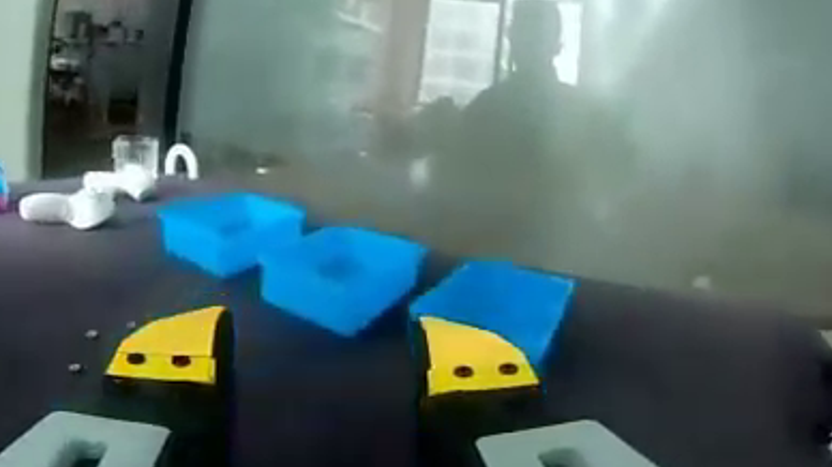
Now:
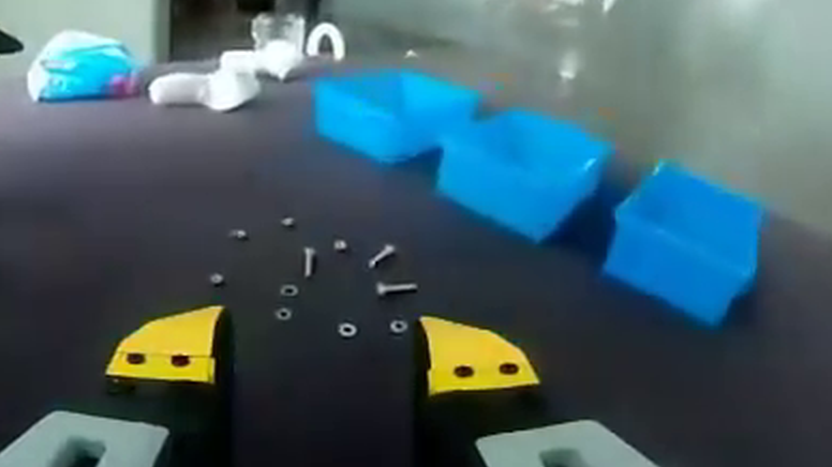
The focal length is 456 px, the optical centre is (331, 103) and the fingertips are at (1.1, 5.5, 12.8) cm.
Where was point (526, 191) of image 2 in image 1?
[340, 296]
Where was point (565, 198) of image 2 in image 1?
[379, 296]
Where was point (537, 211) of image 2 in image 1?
[350, 311]
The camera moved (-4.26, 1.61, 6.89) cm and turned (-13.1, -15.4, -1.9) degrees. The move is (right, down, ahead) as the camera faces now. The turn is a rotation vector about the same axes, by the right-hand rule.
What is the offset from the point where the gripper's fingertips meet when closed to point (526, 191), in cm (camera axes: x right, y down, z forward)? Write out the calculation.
Same point in image 1: (340, 296)
Lens distortion: too large to triangulate
Depth by eye ≈ 31.9 cm
Right of the camera ≈ 14.8 cm
Down from the camera ≈ 6.7 cm
From the fingertips = (right, down, depth) - fingertips = (14.8, 6.7, 31.9) - (1.1, 5.5, 12.8) = (13.7, 1.2, 19.1) cm
Would closing now pinch that exact spot? no
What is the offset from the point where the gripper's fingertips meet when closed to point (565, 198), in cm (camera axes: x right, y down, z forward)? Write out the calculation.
Same point in image 1: (379, 296)
Lens distortion: too large to triangulate
Depth by eye ≈ 30.9 cm
Right of the camera ≈ 17.7 cm
Down from the camera ≈ 7.2 cm
From the fingertips = (right, down, depth) - fingertips = (17.7, 7.2, 30.9) - (1.1, 5.5, 12.8) = (16.6, 1.7, 18.1) cm
Would closing now pinch that exact spot? no
